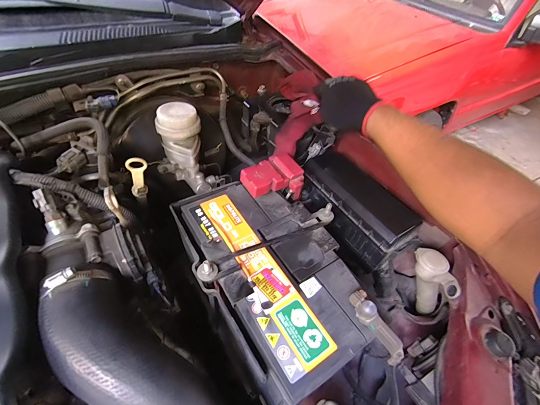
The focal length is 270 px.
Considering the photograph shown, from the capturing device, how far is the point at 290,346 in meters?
0.31

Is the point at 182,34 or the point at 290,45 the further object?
the point at 290,45

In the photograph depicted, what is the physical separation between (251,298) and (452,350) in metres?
0.28

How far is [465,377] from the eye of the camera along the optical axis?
33.2cm

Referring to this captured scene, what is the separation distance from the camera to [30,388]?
0.30 metres

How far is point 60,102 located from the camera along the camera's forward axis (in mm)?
456

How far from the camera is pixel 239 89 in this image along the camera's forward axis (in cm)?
70.3

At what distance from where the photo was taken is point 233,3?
624 millimetres

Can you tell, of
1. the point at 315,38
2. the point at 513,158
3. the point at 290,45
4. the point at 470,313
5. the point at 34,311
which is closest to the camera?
the point at 34,311

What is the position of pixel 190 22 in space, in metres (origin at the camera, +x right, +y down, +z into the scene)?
(-0.174, -0.392, 0.599)

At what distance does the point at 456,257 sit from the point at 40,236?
22.93 inches

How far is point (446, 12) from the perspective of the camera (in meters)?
1.64

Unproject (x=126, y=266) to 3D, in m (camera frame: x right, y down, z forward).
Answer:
(-0.178, 0.080, 0.341)

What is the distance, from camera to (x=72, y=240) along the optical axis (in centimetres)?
33.8

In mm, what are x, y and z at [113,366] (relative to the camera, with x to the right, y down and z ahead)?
(-144, 151, 253)

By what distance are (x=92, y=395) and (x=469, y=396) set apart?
1.329 feet

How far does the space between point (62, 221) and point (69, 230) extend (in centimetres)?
1.4

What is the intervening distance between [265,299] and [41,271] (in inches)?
10.24

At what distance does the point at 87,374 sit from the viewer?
0.817 ft

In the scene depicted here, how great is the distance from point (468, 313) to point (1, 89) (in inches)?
29.77

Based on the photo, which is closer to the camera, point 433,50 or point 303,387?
point 303,387

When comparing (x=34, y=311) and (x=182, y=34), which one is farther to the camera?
(x=182, y=34)

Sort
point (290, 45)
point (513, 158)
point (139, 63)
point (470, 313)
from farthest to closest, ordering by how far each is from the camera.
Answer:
1. point (513, 158)
2. point (290, 45)
3. point (139, 63)
4. point (470, 313)
